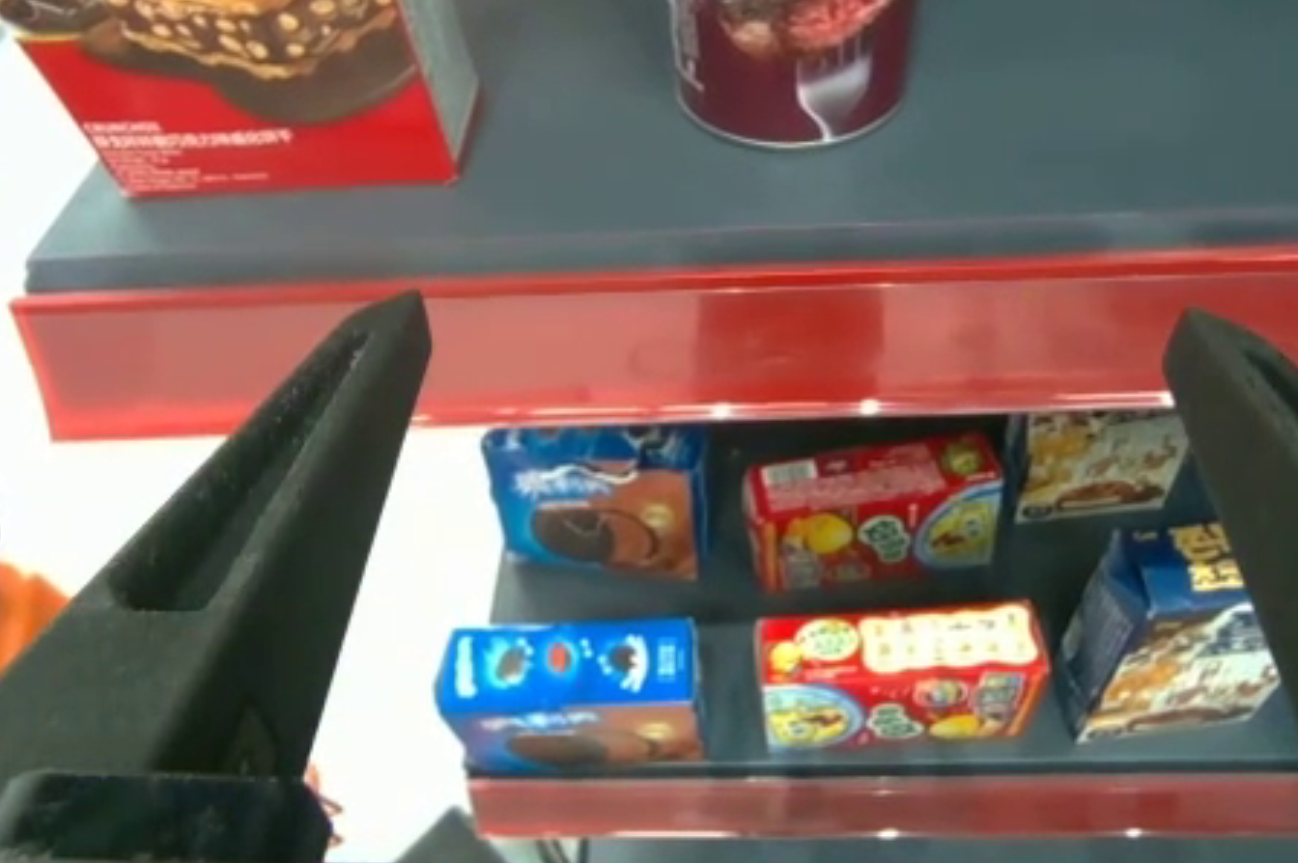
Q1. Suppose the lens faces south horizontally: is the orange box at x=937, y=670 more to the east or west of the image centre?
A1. west

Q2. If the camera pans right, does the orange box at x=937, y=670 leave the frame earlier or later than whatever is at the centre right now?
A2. later

